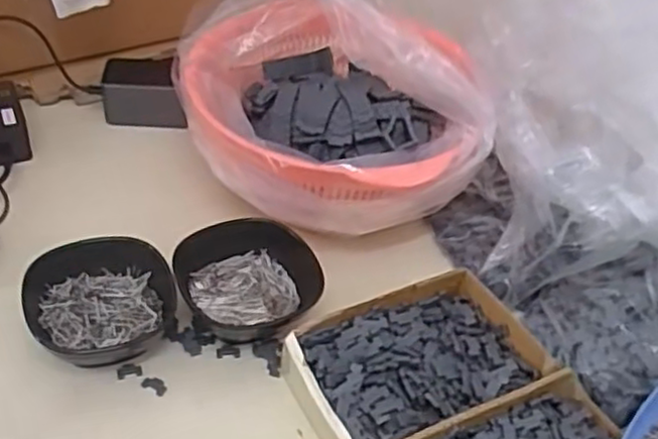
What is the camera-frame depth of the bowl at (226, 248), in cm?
55.5
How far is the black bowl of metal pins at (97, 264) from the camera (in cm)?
53.8
